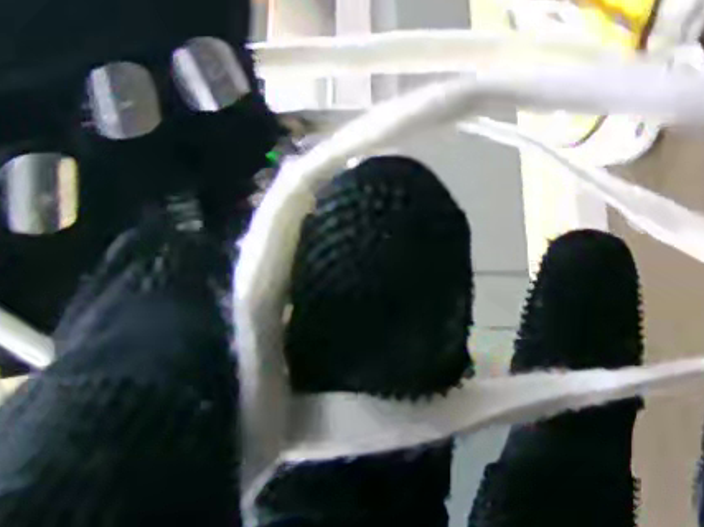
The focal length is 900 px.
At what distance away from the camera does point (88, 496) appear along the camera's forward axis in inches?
2.77

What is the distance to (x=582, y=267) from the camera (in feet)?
0.378

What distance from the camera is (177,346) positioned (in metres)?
0.080

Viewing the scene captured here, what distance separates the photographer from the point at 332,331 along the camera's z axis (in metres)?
0.085

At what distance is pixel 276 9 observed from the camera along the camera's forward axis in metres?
0.637
